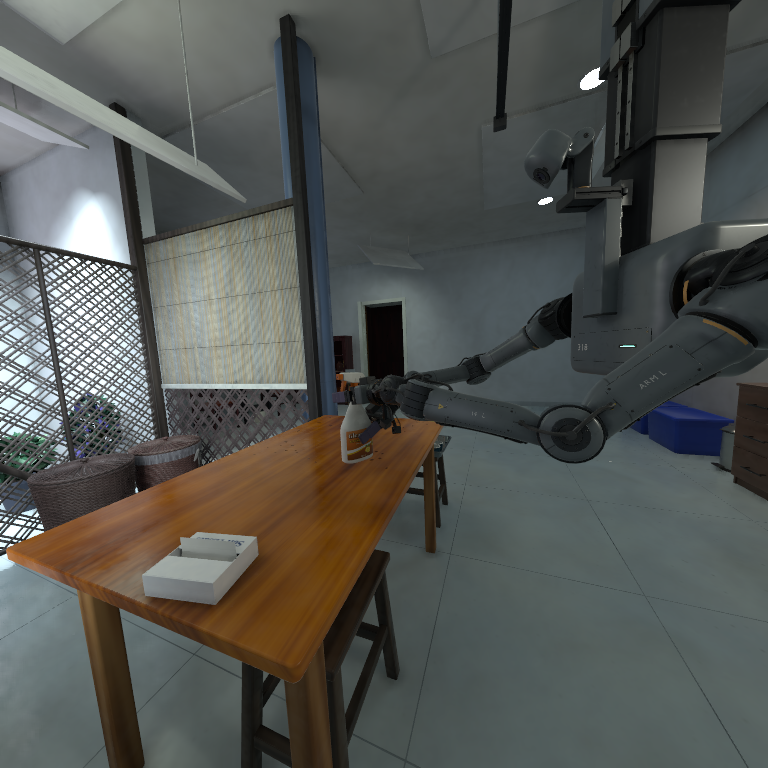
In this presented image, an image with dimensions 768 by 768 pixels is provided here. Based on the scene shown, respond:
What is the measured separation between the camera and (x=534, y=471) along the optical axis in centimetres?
261.5

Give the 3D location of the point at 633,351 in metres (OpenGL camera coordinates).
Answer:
(0.505, 0.066, -0.575)

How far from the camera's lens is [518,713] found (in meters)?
0.901

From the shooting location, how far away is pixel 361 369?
642.4 centimetres

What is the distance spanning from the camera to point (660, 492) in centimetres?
216.2

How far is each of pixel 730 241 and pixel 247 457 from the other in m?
1.432

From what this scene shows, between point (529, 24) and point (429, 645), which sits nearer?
point (429, 645)

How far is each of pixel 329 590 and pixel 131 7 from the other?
2.960 meters

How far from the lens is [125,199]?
2.210 m

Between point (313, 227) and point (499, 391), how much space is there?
4743 mm

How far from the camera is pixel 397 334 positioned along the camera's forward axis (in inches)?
258.41

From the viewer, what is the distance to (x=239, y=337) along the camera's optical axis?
2.088 m

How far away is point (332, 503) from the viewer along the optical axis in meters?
0.778

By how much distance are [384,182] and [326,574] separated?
3.861m

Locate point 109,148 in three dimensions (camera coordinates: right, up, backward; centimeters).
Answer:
(-222.9, 191.2, -230.9)

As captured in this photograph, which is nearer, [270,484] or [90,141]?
[270,484]

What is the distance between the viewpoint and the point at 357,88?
2.108m

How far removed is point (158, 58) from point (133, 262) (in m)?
1.328

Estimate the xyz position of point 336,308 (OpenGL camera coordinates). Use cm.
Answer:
(-109.6, 174.2, -656.2)

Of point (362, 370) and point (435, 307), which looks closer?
point (435, 307)

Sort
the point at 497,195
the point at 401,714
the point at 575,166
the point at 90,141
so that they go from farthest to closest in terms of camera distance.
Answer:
1. the point at 497,195
2. the point at 90,141
3. the point at 401,714
4. the point at 575,166

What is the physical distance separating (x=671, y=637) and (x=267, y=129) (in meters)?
4.017

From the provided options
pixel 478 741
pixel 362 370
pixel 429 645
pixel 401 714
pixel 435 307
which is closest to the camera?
pixel 478 741
